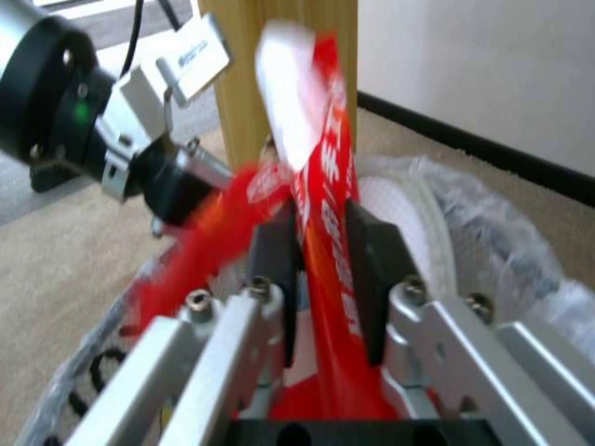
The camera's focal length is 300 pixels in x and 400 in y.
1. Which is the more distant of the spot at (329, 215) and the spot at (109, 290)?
Comparing the spot at (329, 215) with the spot at (109, 290), the object at greater depth is the spot at (109, 290).
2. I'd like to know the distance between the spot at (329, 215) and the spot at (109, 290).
From the spot at (329, 215) to the spot at (109, 290) it is 80 cm.
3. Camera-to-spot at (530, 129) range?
The depth of the spot at (530, 129) is 78 cm.
